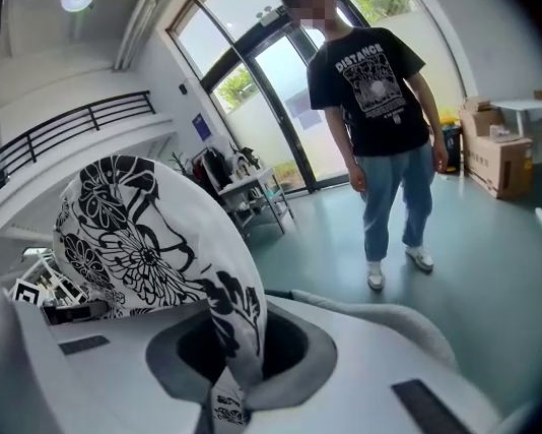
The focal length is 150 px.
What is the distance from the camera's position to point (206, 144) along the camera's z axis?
2.502 m

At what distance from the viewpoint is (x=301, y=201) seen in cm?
243.2

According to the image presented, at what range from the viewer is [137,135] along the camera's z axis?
1927 mm

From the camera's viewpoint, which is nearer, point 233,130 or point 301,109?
point 301,109

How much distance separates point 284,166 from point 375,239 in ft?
6.621

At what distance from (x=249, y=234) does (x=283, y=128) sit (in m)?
1.669

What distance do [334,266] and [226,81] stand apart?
3.006 meters

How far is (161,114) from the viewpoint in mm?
2241

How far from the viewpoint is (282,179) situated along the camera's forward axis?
8.790 ft

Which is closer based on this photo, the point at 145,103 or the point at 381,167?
the point at 381,167

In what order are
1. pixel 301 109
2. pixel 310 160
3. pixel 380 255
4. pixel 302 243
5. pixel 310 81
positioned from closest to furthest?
pixel 310 81 → pixel 380 255 → pixel 302 243 → pixel 301 109 → pixel 310 160

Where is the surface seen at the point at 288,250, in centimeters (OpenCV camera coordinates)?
(18.5, 34.3, 155.9)

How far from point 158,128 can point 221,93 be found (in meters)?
1.412

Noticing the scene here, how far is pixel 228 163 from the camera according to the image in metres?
2.324

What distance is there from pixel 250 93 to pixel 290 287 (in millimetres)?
2670

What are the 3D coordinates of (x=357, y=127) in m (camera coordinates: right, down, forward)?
(0.354, -0.351, 0.533)

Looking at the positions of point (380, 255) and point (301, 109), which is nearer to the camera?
point (380, 255)

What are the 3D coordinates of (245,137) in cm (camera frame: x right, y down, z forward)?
(-42.7, -139.6, 248.4)

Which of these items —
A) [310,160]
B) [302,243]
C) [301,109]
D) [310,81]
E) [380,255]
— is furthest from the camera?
[310,160]

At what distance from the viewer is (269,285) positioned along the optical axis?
1250 millimetres

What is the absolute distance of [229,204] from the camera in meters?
2.046

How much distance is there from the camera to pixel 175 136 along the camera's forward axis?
267.4 cm

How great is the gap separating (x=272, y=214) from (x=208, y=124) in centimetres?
189.5
